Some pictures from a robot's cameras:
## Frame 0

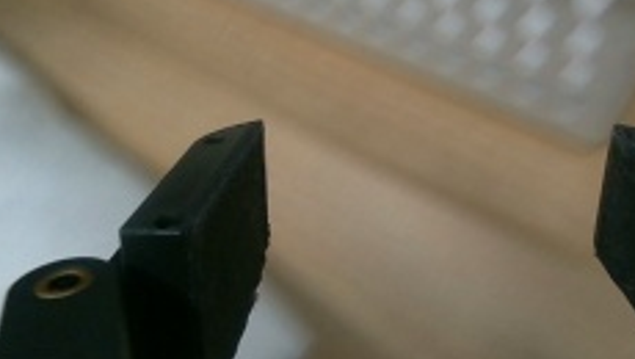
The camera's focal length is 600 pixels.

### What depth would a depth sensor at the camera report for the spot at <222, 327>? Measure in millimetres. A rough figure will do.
roughly 79 millimetres

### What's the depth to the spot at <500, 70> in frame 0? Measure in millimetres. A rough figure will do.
roughly 192 millimetres

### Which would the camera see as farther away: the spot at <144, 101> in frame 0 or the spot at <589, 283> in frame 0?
the spot at <144, 101> in frame 0

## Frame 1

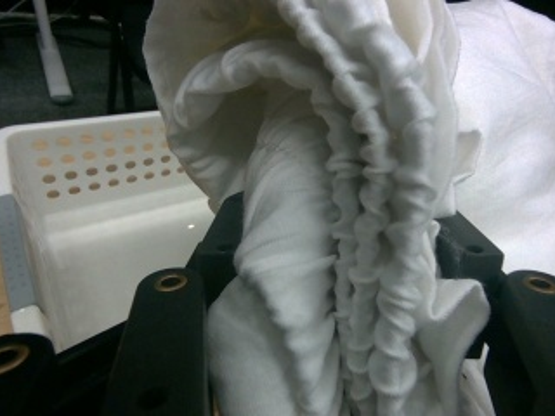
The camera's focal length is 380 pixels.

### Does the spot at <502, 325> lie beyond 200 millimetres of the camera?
no

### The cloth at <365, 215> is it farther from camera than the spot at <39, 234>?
no

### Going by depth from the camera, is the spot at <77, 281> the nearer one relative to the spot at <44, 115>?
yes

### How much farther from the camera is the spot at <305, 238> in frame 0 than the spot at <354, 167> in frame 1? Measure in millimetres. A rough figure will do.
135 millimetres

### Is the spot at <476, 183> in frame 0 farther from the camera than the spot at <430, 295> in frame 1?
yes

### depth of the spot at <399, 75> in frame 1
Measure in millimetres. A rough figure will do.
roughly 61 millimetres

